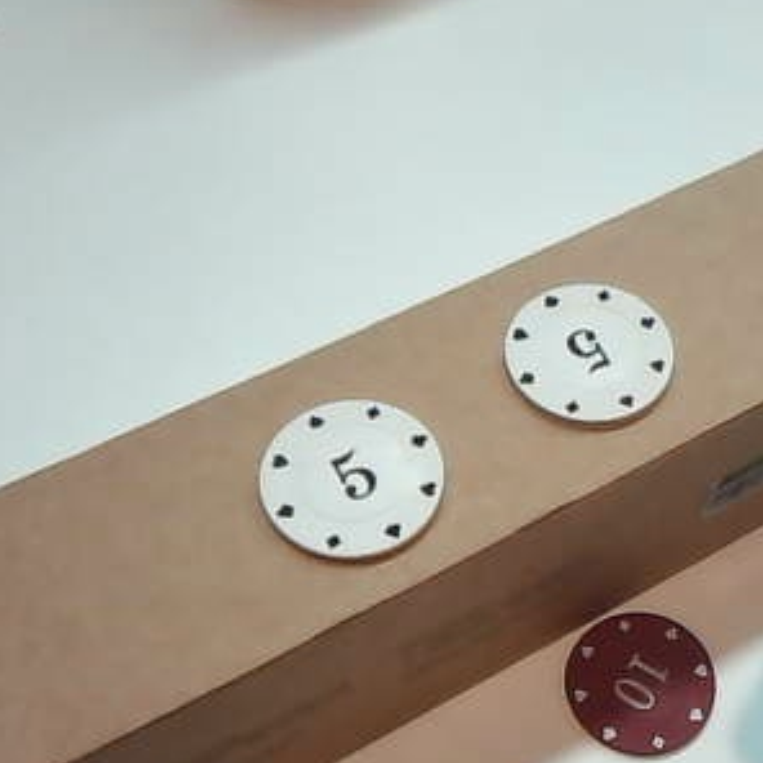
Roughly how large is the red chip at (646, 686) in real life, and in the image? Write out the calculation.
True size ≈ 3.9 cm
Opposite edges: (572, 649), (708, 717)
Size in pixels = √((708 − 572)² + (717 − 649)²) = 152 px
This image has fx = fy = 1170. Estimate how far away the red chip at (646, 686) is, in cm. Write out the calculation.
Depth = focal length × true size ÷ size in pixels = 1170 × 3.9 ÷ 152 = 30.0 cm
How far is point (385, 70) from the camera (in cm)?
40.2
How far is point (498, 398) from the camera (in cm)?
25.9
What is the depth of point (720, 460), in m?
0.273
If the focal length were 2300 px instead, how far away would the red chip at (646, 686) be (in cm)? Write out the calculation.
Depth = focal length × true size ÷ size in pixels = 2300 × 3.9 ÷ 152 = 59.0 cm
